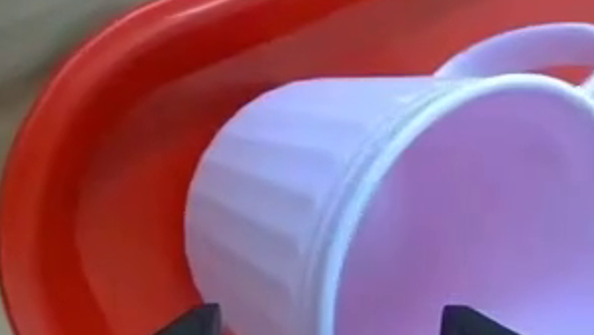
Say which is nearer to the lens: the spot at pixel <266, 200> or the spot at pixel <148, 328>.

the spot at pixel <266, 200>

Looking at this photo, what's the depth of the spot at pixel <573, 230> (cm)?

15.4 cm

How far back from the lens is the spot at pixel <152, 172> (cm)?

18.6 cm

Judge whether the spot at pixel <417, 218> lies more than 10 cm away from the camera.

yes

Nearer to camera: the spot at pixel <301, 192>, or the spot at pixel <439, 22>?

the spot at pixel <301, 192>

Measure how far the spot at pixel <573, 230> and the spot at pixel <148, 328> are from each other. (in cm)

12.1 cm

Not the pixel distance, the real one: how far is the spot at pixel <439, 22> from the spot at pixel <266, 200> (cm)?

12.1 cm

